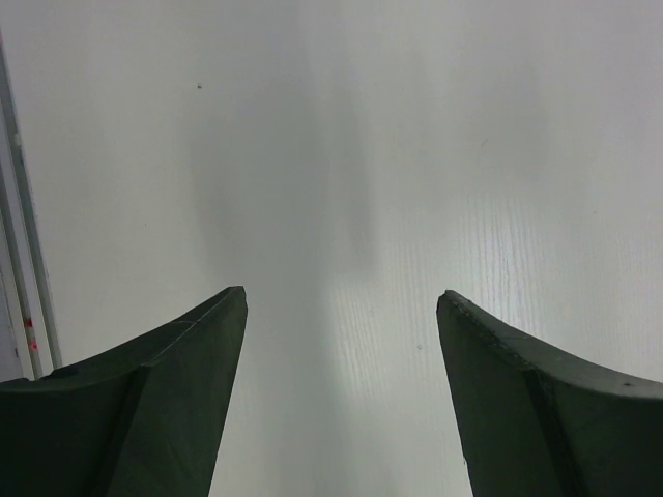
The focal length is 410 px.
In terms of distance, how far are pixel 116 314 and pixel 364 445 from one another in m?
0.235

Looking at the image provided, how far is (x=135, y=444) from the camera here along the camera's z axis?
0.073 m

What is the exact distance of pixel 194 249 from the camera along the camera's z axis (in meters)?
0.327

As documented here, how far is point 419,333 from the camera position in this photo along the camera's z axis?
0.340 metres

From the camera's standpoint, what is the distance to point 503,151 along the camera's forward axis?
331 mm

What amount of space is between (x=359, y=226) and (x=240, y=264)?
102 mm

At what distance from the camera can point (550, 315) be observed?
13.52 inches

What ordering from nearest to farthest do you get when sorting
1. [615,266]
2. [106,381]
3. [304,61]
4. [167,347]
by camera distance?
[106,381] → [167,347] → [304,61] → [615,266]

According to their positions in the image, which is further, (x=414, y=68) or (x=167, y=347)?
(x=414, y=68)

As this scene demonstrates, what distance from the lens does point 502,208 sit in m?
0.335

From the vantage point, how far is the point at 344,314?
0.336m

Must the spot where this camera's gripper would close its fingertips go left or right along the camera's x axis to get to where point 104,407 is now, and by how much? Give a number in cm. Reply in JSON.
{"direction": "left", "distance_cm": 3.8}

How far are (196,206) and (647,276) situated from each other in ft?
1.265

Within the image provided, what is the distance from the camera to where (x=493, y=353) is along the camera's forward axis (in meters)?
0.094

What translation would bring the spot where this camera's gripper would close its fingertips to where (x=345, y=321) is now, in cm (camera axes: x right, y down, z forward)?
(0.6, 4.1, 18.8)

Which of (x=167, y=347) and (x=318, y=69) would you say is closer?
(x=167, y=347)

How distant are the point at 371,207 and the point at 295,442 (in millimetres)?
209

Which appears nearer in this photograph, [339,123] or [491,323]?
[491,323]

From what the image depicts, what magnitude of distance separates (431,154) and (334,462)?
27.3 centimetres

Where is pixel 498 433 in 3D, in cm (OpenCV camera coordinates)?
(3.7, 4.2, 9.1)

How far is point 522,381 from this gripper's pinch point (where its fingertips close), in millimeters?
79

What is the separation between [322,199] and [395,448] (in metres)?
0.222

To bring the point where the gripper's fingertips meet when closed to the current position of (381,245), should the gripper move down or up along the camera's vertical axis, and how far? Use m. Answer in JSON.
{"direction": "up", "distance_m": 0.022}

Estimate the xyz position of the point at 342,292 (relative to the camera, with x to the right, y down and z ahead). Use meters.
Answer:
(0.005, 0.036, 0.335)

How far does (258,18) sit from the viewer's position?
31.5 centimetres

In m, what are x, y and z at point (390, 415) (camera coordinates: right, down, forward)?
(0.046, 0.142, 0.345)

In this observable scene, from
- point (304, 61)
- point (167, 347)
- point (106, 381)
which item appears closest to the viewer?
point (106, 381)
